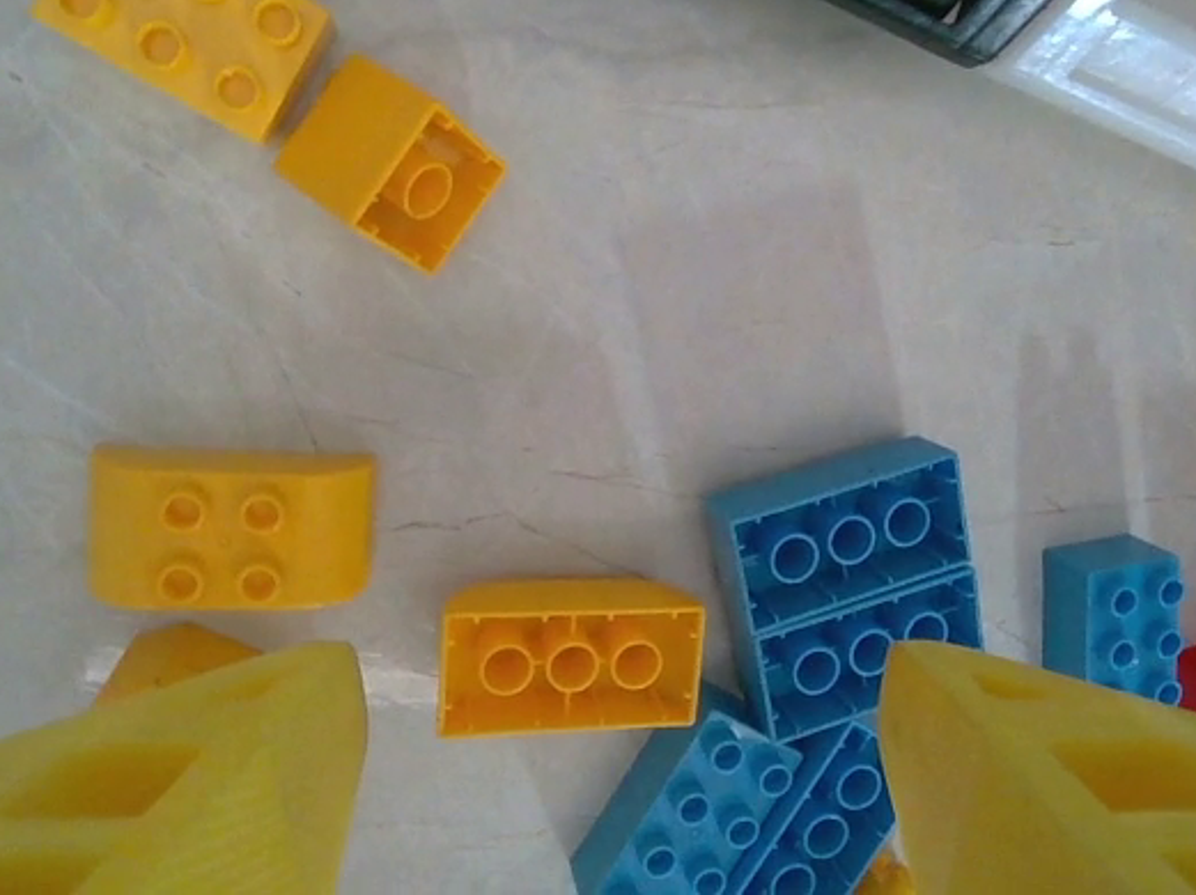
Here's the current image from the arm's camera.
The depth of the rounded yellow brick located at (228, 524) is 0.195 metres.
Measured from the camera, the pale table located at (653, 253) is 0.229 metres away.
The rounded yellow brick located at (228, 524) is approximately 0.034 metres in width.
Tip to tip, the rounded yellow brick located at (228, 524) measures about 0.061 metres.
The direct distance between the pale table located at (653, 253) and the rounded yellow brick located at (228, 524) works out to 0.117 metres.
